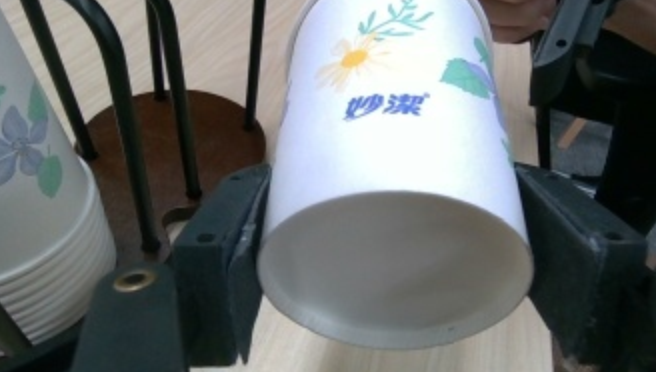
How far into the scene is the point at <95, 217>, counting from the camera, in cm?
17.1cm
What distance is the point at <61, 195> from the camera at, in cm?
14.9cm
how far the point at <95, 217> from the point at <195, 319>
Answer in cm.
12.4cm
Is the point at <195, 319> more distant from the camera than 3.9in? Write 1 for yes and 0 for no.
0
